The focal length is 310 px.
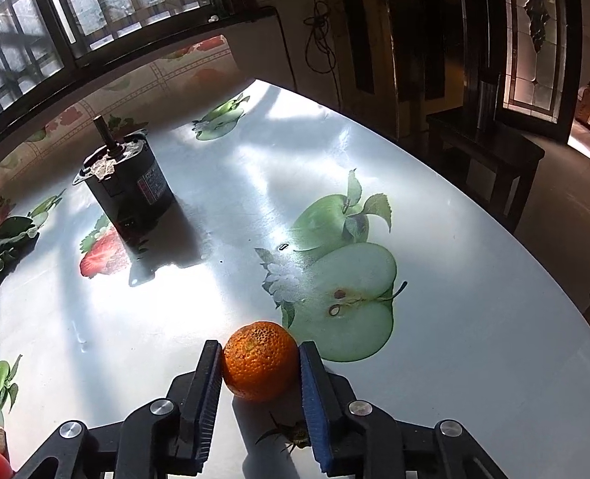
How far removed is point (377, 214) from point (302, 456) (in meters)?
0.113

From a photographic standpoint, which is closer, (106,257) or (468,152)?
(106,257)

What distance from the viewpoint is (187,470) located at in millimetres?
54

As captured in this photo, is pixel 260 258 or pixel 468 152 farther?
pixel 468 152

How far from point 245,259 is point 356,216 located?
6.7 cm

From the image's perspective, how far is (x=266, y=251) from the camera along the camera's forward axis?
17.3cm

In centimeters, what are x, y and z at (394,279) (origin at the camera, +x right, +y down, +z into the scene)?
(4.3, 1.7, 12.8)

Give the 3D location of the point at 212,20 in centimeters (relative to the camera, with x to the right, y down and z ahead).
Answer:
(-26.2, -79.9, 86.7)

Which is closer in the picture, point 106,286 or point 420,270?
point 420,270

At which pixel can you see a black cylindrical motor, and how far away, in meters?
[129, 197], 0.196 meters

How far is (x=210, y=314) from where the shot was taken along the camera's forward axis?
149mm

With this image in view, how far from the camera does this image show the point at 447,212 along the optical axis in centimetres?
11.9

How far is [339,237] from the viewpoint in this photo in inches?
6.13

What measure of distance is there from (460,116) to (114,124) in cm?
100.4

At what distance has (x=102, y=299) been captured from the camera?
0.552ft

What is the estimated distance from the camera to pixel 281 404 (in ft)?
0.365

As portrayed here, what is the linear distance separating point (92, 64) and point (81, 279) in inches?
40.00

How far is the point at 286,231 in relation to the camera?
0.178m
